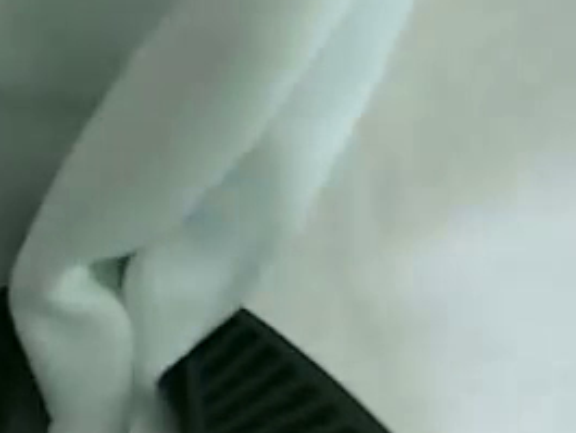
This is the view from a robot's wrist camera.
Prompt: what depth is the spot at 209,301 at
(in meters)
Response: 0.119 metres.

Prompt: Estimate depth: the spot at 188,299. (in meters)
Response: 0.119 metres.

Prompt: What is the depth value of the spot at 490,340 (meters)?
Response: 0.123 metres.

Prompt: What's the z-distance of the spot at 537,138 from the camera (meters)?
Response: 0.105 metres.

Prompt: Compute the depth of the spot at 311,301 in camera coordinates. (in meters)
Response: 0.121 metres.

